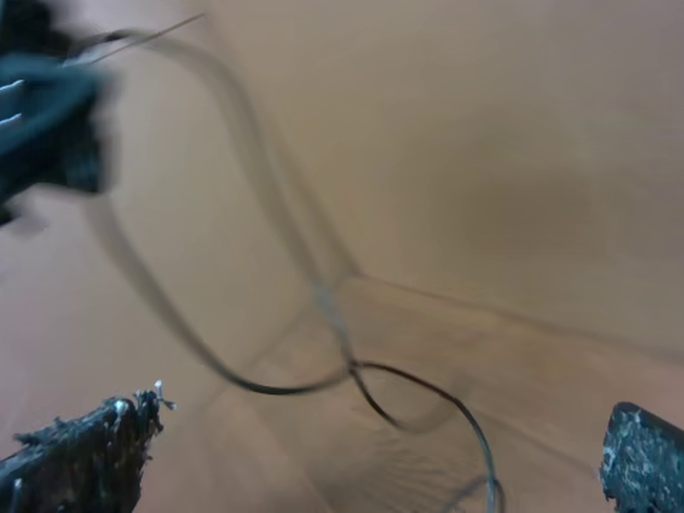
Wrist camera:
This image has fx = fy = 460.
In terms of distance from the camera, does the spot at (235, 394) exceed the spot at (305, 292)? no
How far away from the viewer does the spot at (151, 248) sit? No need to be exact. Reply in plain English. It's about 101 centimeters away.
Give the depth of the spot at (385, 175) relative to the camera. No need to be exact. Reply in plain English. Around 74 centimeters.
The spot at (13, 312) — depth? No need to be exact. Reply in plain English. 90 centimeters from the camera.
